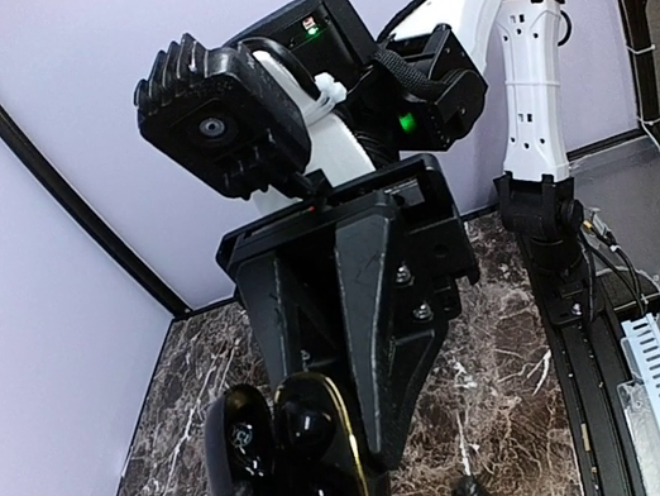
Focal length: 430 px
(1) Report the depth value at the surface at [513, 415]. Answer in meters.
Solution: Roughly 0.408 meters.
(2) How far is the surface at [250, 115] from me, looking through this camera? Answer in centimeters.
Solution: Roughly 11.4 centimeters.
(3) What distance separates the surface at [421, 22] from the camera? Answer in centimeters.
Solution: Roughly 27.9 centimeters.
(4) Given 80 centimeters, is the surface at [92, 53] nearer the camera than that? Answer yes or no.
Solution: Yes.
